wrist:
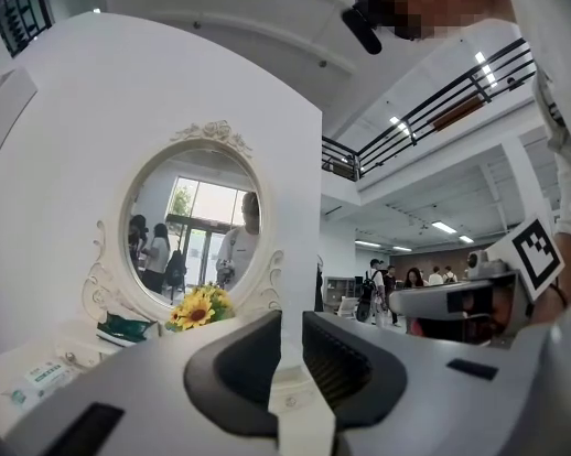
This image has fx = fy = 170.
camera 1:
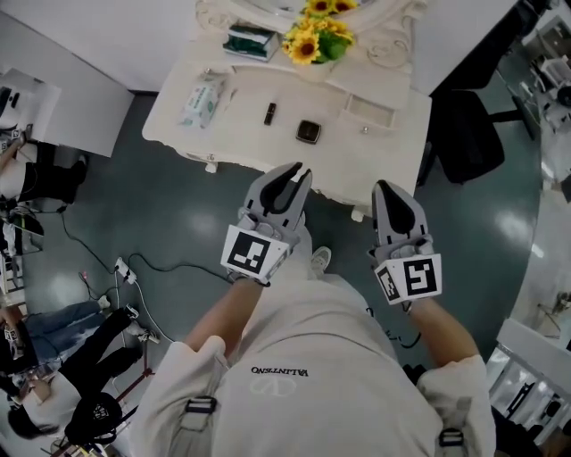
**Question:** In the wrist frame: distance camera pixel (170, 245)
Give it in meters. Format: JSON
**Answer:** {"value_m": 0.49}

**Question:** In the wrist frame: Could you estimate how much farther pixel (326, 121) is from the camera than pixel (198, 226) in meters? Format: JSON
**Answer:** {"value_m": 3.97}

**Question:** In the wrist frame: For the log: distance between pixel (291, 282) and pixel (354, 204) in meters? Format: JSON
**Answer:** {"value_m": 2.65}

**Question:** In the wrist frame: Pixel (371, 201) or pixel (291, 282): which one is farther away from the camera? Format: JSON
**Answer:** {"value": "pixel (371, 201)"}

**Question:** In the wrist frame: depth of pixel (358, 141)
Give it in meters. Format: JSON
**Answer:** {"value_m": 4.70}

